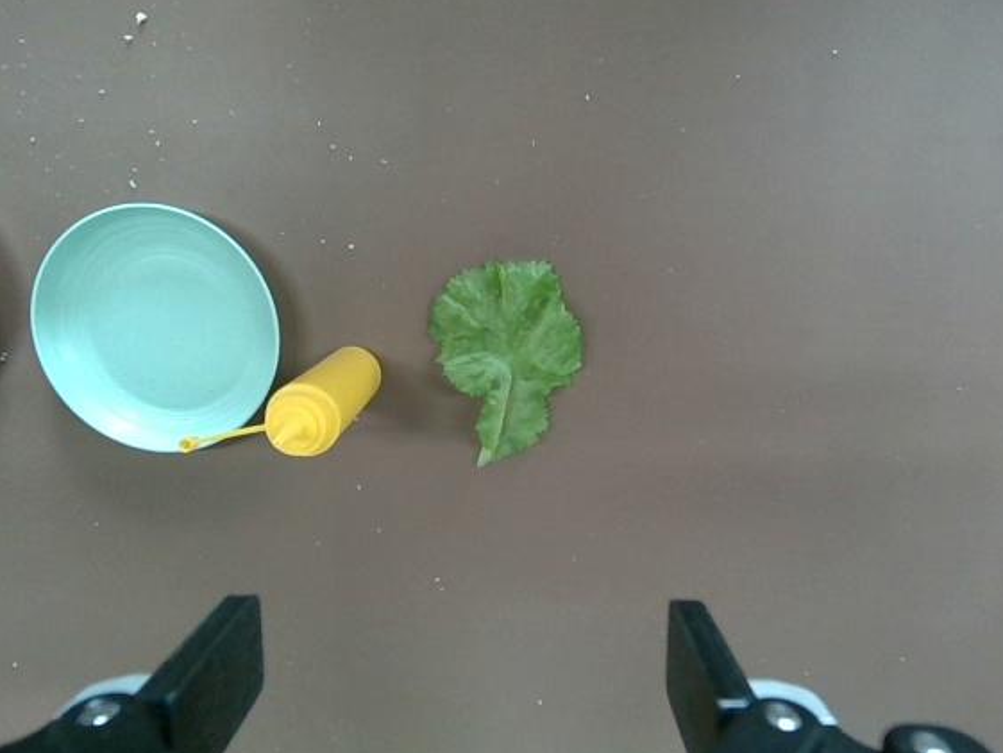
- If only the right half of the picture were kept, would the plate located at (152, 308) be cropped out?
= yes
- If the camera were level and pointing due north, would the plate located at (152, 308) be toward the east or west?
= west
